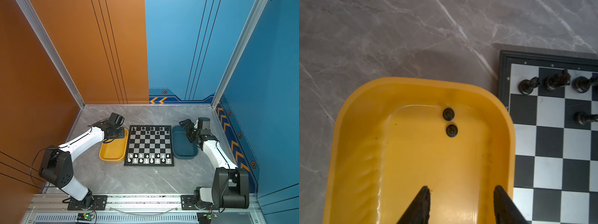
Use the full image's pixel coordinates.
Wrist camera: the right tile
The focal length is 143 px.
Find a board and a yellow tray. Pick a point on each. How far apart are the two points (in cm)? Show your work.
Board: pixel (550, 171), depth ≈ 17.8 cm
Yellow tray: pixel (351, 141), depth ≈ 14.0 cm
Offset across the image ≈ 22.2 cm
Depth offset = 17.8 - 14.0 = 3.8 cm
Distance = sqrt(offset across the image^2 + depth offset^2) = sqrt(22.2^2 + 3.8^2) = 22.5 cm
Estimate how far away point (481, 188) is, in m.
0.187
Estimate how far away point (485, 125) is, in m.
0.190
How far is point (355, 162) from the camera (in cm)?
14.8
